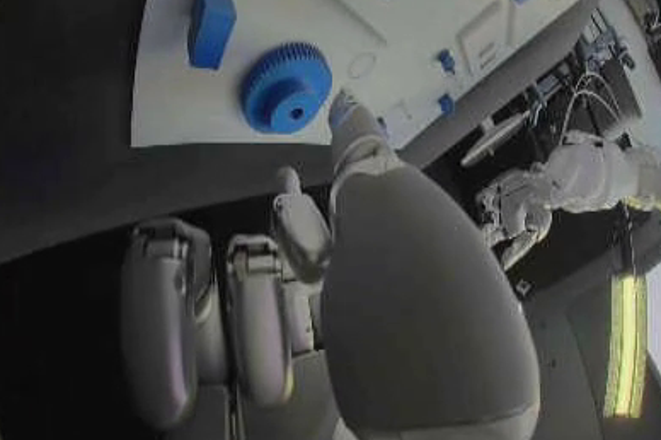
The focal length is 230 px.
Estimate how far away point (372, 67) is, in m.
0.17
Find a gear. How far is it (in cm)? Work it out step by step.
Pixel: (285, 87)
Opposite edges: (285, 45), (285, 133)
Size in pixels = 133 - 45 = 88 px
Physical size ≈ 4.6 cm
Distance = focal length · physical size / size in pixels = 230 · 4.6 / 88 = 12.0 cm
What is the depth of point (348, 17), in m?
0.12
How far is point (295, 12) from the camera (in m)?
0.10
